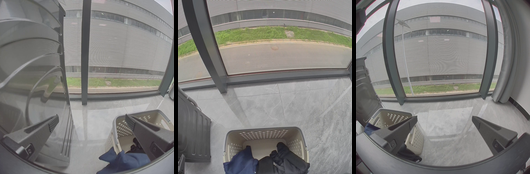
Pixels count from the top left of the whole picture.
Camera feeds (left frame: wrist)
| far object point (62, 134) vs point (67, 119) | Point (67, 119). |
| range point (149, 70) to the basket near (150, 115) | 82 cm. |
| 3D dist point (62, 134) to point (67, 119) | 11 cm. |
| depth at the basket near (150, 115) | 35 cm. |
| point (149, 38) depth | 57 cm. |
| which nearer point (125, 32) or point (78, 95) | Point (125, 32). |
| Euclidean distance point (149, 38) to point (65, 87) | 111 cm. |
